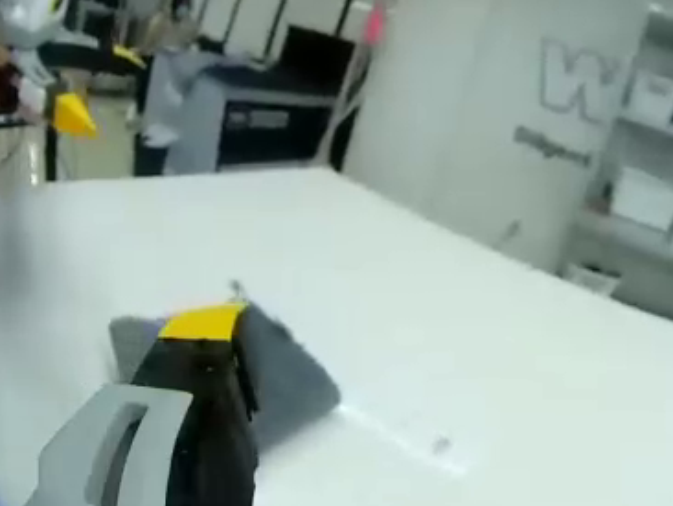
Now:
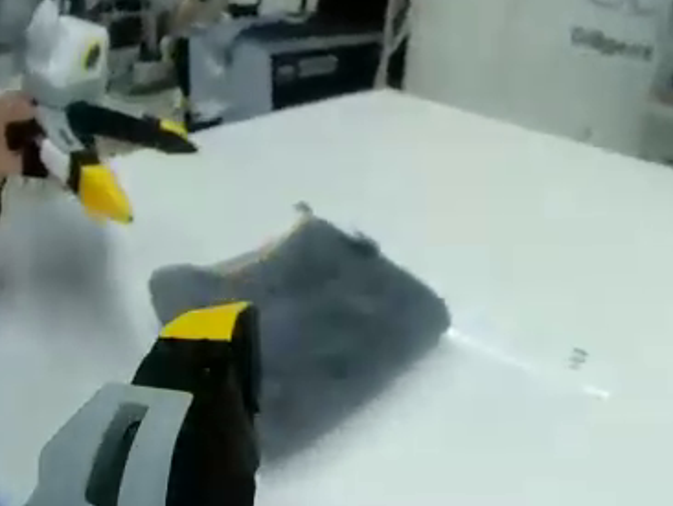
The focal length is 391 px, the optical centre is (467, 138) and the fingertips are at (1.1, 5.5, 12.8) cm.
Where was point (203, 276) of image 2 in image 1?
[151, 326]
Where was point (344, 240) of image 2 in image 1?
[267, 320]
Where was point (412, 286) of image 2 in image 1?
[314, 369]
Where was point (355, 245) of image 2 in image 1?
[275, 327]
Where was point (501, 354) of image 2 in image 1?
[380, 431]
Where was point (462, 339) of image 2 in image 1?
[350, 415]
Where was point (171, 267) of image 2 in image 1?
[123, 318]
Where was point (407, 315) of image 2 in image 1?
[306, 393]
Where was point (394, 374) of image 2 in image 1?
[290, 440]
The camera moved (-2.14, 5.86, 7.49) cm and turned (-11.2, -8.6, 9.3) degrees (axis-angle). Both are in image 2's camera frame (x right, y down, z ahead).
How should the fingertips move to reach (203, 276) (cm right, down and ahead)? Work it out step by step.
In image 1: (151, 326)
Lens distortion: too large to triangulate
Depth by eye ≈ 22.2 cm
Right of the camera ≈ -19.2 cm
Down from the camera ≈ 10.0 cm
From the fingertips = (right, down, depth) - fingertips = (-19.2, 10.0, 22.2) - (1.1, 5.5, 12.8) = (-20.3, 4.5, 9.4) cm
Between the fingers? no
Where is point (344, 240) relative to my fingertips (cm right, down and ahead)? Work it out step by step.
In image 1: (267, 320)
Lens distortion: too large to triangulate
Depth by eye ≈ 30.2 cm
Right of the camera ≈ -10.1 cm
Down from the camera ≈ 8.4 cm
From the fingertips = (right, down, depth) - fingertips = (-10.1, 8.4, 30.2) - (1.1, 5.5, 12.8) = (-11.2, 2.9, 17.4) cm
Between the fingers? no
